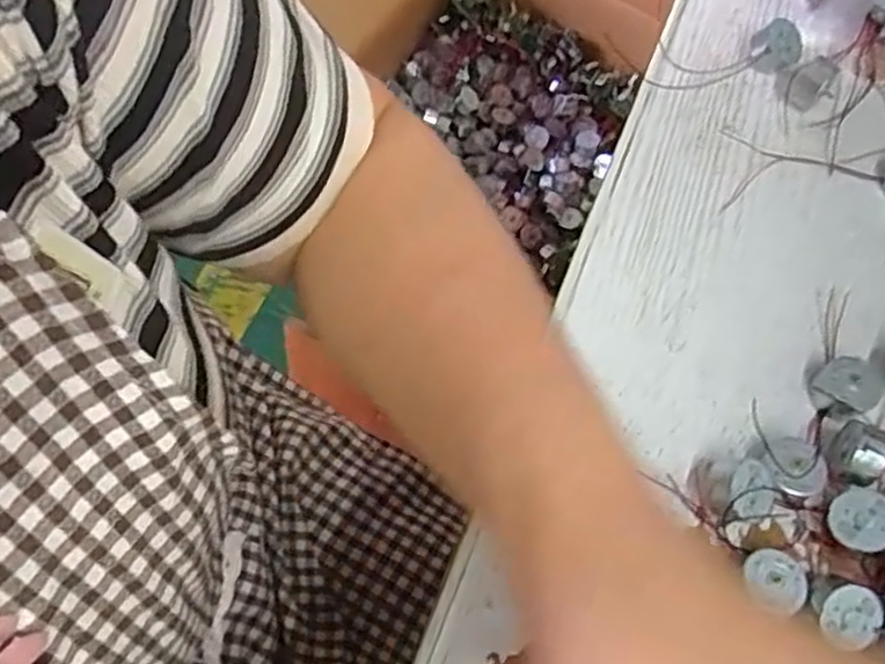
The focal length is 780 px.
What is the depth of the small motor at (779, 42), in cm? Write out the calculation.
Edges: (777, 17), (777, 74)
Real size ≈ 2.9 cm
Size in the image = 74 - 17 = 57 px
Distance = focal length × real size / size in the image = 780 × 2.9 / 57 = 39.7 cm
